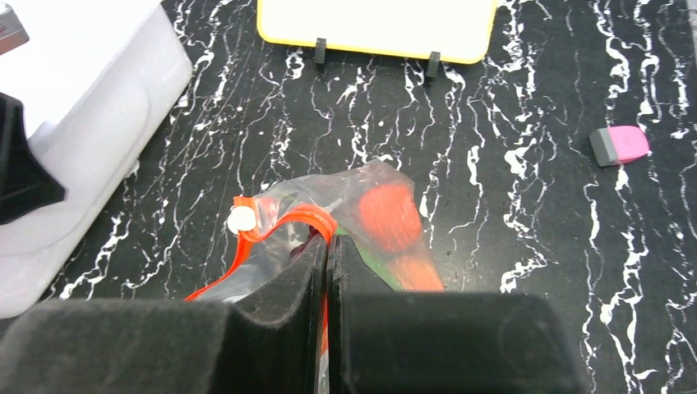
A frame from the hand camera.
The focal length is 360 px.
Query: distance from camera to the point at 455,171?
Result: 43.3 centimeters
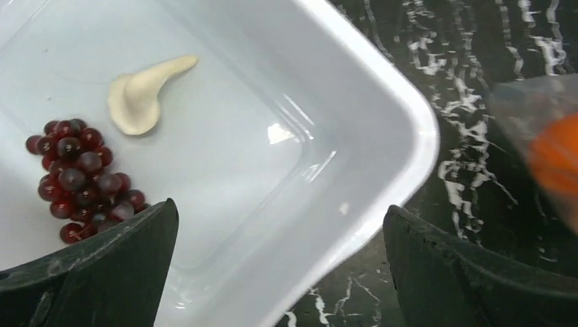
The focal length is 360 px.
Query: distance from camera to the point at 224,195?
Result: 37.3 centimeters
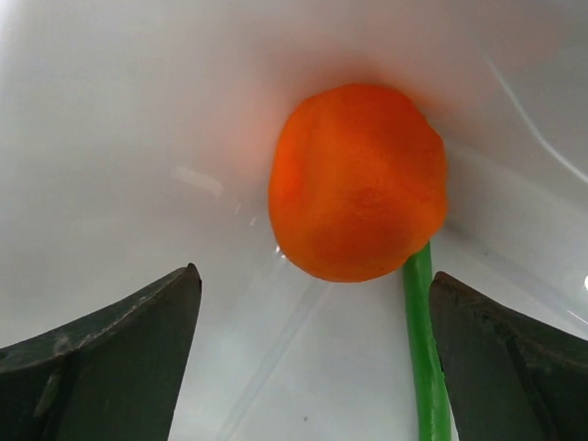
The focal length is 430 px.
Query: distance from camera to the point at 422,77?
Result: 17.1 centimeters
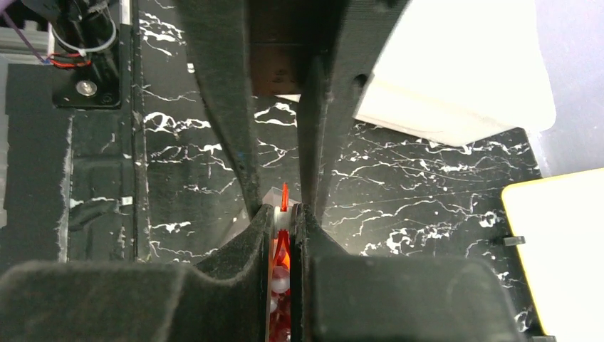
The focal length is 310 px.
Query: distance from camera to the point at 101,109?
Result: 36.5 centimeters
